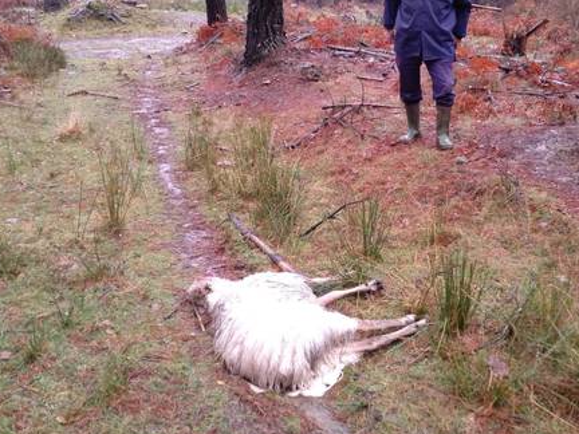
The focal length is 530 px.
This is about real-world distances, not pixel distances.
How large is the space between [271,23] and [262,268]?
6217 millimetres

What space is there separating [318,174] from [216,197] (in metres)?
1.06

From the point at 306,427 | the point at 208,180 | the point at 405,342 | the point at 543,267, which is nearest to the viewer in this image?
the point at 306,427

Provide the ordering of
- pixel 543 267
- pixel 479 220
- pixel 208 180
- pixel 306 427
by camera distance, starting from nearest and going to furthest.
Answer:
pixel 306 427 → pixel 543 267 → pixel 479 220 → pixel 208 180

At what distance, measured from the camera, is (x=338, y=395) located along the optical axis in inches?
101

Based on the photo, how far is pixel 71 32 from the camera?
16.5m

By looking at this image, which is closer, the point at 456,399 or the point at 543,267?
the point at 456,399

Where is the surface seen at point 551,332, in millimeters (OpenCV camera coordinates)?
(1250, 550, 2507)

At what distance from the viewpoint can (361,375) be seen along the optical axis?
8.75 ft

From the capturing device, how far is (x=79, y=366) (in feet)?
9.10

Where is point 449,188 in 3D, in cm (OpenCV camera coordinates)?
(137, -25, 446)

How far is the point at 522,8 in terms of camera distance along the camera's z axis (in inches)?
715

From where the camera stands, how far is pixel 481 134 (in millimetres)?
5594

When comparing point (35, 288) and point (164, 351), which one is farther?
point (35, 288)

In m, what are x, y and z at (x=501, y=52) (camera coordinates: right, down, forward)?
(3.95, -3.05, 9.45)

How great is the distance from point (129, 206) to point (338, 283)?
2.16 meters

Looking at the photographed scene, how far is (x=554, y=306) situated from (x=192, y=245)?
261 cm

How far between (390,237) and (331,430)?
1806 mm

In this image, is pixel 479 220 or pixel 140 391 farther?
pixel 479 220

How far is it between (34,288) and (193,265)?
1.00 m

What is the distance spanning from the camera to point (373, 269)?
139 inches

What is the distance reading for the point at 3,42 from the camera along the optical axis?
33.8ft

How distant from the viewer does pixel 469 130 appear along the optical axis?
5.74m
